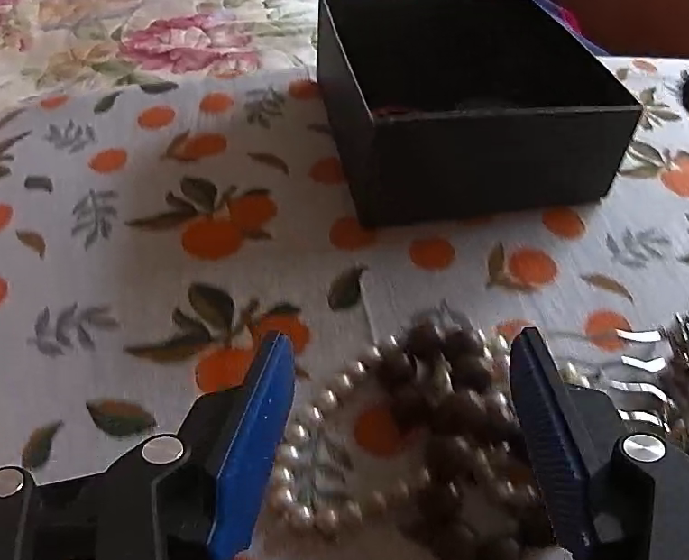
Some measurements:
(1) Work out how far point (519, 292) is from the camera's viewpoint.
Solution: 21.7 cm or so.
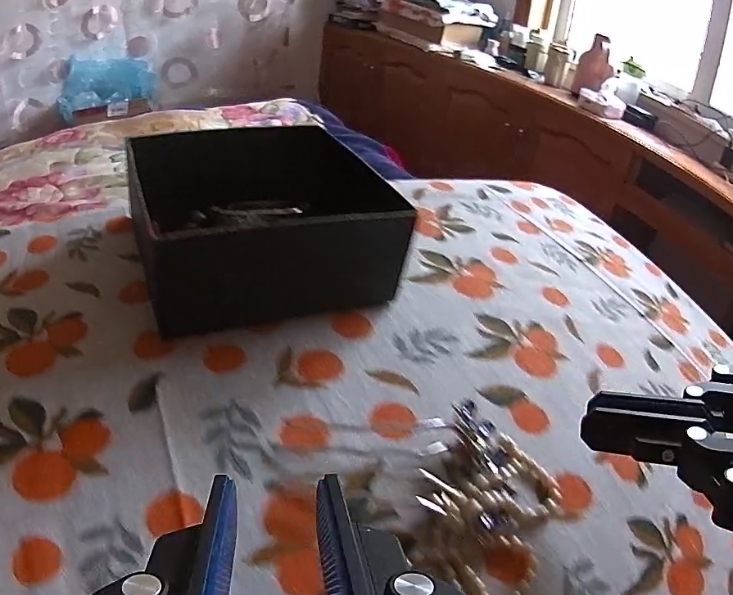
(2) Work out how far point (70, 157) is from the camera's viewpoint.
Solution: 105.1 cm or so.
